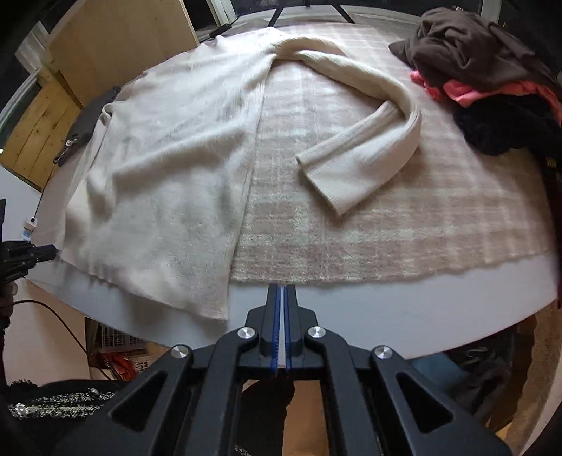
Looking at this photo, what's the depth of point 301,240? approximately 152mm
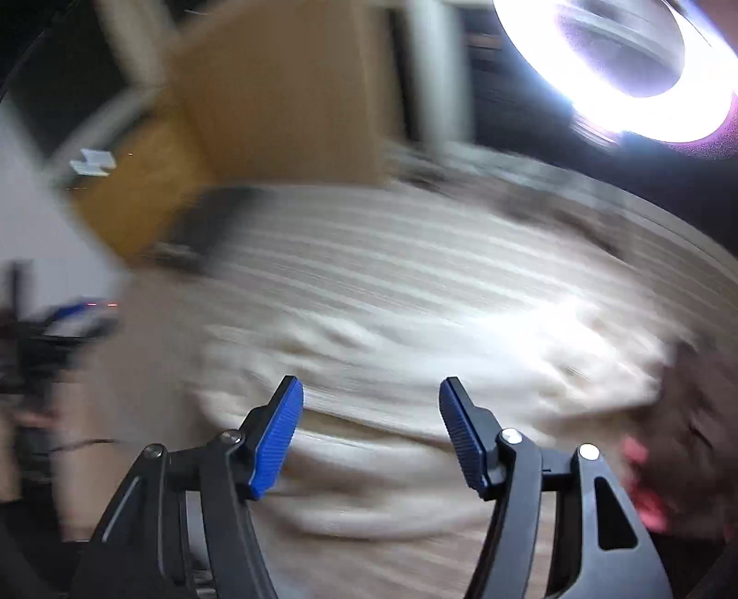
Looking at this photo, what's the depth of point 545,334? approximately 272mm
